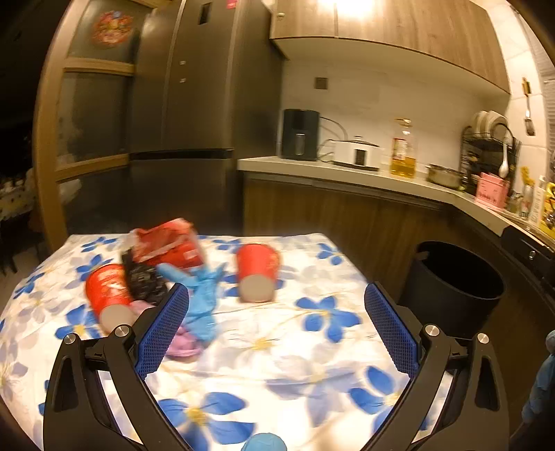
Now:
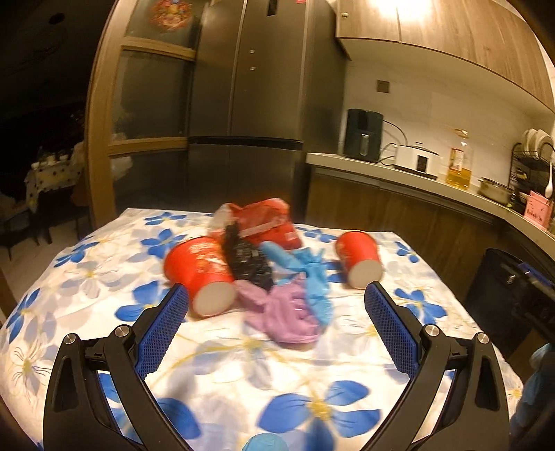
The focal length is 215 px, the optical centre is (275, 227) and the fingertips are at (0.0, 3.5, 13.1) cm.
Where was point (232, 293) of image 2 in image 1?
[128, 313]
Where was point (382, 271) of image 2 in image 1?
[283, 281]
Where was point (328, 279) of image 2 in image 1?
[226, 293]
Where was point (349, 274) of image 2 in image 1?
[240, 288]
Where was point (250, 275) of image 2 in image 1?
[145, 296]
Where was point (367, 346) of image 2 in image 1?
[250, 360]
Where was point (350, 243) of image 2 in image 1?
[245, 257]
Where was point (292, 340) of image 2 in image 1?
[173, 353]
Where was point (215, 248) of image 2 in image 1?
[118, 274]
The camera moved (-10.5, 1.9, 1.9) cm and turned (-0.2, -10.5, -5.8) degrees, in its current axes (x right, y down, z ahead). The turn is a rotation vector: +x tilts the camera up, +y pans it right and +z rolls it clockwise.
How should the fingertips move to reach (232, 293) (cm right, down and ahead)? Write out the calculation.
Same point in image 1: (128, 313)
Lens distortion: too large to triangulate
Depth by eye ≈ 22.1 cm
Right of the camera ≈ -4.6 cm
Down from the camera ≈ 7.2 cm
Offset = (right, down, depth) − fingertips = (-4.6, 7.2, 22.1) − (0.0, 3.5, 13.1) = (-4.6, 3.7, 9.0) cm
Between the fingers? no
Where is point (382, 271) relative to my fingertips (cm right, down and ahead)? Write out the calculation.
Same point in image 1: (283, 281)
Lens distortion: too large to triangulate
Depth by eye ≈ 26.4 cm
Right of the camera ≈ 14.6 cm
Down from the camera ≈ 6.1 cm
Offset = (right, down, depth) − fingertips = (14.6, 6.1, 26.4) − (0.0, 3.5, 13.1) = (14.6, 2.6, 13.3) cm
Between the fingers? no
